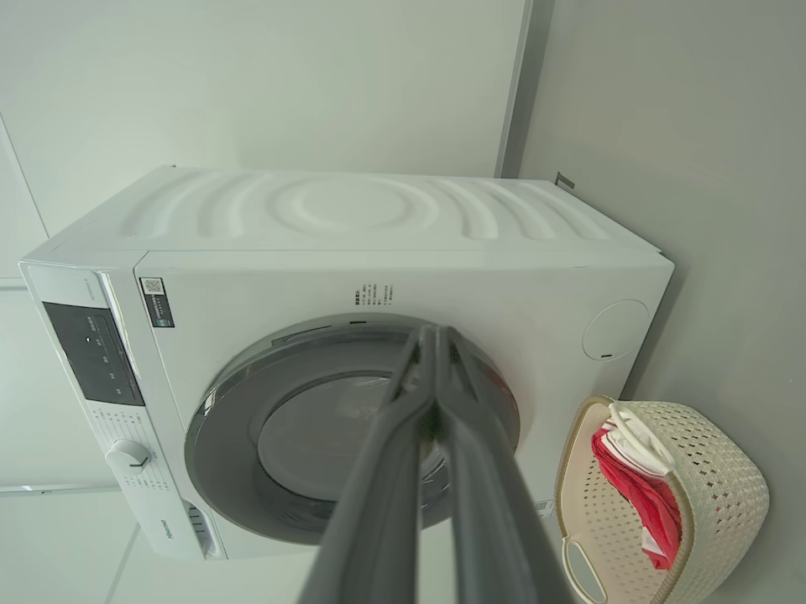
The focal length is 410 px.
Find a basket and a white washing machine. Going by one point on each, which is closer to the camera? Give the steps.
Basket: at (594, 525), depth ≈ 59.0 cm
White washing machine: at (236, 290), depth ≈ 46.7 cm
Comparison: 46.7 < 59.0
Answer: white washing machine
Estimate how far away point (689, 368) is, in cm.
58.3
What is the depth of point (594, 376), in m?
0.619
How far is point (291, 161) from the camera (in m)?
0.991
